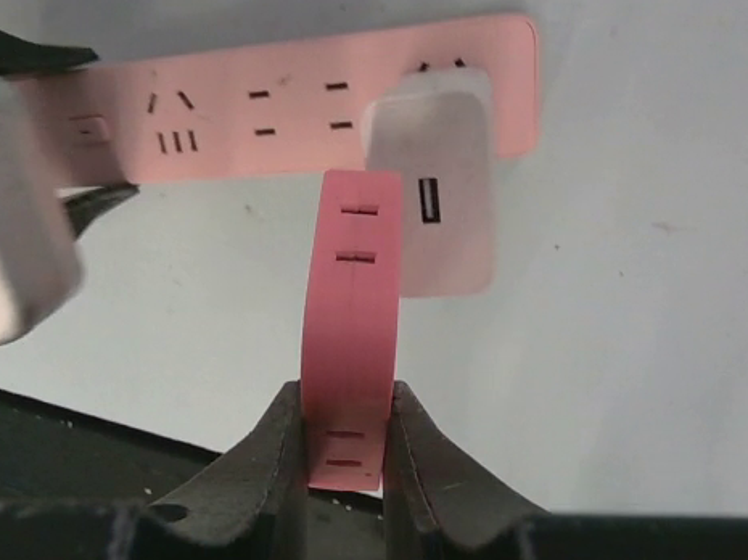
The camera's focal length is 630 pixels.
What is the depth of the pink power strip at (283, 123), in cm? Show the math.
Actual size ≈ 4.3 cm
Opposite edges: (276, 43), (288, 171)
Apparent size = √((288 − 276)² + (171 − 43)²) = 129 px
Depth = focal length × actual size / apparent size = 630 × 4.3 / 129 = 21.0 cm
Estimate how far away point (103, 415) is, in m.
0.343
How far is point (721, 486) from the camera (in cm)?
27.1
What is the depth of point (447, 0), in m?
0.215
